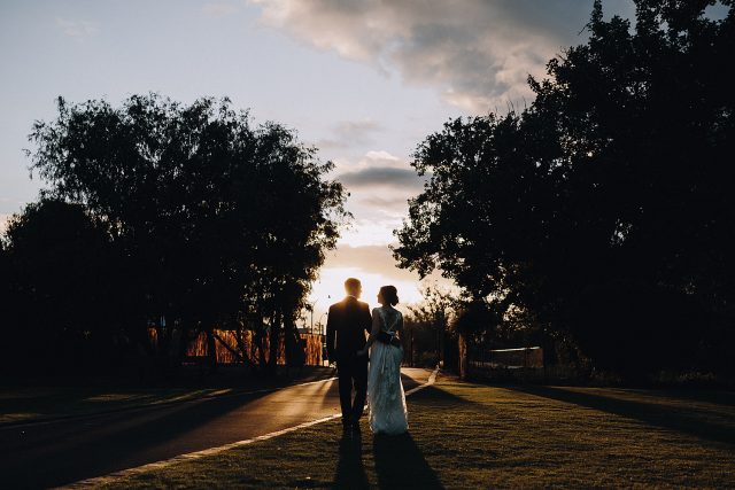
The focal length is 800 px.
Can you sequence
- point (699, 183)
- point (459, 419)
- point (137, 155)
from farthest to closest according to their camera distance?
point (137, 155) > point (699, 183) > point (459, 419)

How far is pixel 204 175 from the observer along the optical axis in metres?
32.4

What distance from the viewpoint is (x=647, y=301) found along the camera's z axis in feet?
86.0

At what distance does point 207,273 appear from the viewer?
105 ft

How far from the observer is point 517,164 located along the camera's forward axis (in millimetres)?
33812

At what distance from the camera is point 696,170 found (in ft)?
67.4

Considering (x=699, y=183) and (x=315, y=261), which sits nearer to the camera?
(x=699, y=183)

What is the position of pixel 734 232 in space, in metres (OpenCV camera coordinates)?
(10.24, -0.35, 22.25)

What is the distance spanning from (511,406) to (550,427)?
4.60 metres

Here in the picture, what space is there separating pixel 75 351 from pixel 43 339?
2.25m

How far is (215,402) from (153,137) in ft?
52.6

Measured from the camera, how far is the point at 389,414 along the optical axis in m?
10.8

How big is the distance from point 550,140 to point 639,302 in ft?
32.3

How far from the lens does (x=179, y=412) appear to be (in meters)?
15.8

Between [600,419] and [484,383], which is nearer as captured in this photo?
[600,419]

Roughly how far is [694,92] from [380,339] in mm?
13945

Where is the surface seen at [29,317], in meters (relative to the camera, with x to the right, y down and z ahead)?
(-18.22, 3.90, 42.97)

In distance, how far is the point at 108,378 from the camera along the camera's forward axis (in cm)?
4119

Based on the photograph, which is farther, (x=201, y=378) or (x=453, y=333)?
(x=453, y=333)

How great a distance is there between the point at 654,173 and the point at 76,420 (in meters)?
16.1

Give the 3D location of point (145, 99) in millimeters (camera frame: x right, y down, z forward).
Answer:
(-9099, -5972, 32656)

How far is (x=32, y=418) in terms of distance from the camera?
1399 centimetres

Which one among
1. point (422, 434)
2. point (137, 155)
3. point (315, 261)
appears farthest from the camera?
point (315, 261)
